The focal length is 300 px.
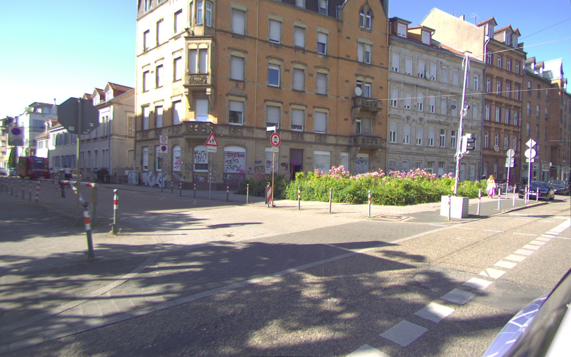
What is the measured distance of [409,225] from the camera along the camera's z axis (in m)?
8.92

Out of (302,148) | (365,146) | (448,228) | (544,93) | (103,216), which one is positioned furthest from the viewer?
(544,93)

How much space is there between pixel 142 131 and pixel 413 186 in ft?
75.9

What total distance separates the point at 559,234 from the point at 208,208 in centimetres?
1109

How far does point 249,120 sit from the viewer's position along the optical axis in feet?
76.3

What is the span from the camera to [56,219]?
871cm

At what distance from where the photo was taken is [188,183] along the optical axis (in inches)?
885

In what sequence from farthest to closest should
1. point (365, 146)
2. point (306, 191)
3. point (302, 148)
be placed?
point (365, 146) > point (302, 148) > point (306, 191)

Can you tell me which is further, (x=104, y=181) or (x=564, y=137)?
(x=564, y=137)

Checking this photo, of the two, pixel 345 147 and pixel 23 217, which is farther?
pixel 345 147

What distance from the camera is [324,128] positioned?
87.0ft

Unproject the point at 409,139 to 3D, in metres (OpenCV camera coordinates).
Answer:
(13.51, -3.57, 31.25)

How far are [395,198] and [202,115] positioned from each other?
15.4 meters

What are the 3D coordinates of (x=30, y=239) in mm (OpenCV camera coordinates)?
(-5284, 1293, 6204)

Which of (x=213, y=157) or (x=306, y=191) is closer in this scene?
(x=306, y=191)

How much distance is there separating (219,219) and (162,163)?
57.3ft

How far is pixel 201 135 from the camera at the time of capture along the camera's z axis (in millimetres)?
21539

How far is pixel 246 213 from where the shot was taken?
1069 cm

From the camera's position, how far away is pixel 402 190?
14.8 meters

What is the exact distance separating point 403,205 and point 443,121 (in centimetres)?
2312

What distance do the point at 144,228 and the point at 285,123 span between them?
60.1 feet

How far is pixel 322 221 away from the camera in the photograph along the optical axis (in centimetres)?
939

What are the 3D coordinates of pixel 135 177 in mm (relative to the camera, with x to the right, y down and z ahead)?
(-13307, 210, 26815)
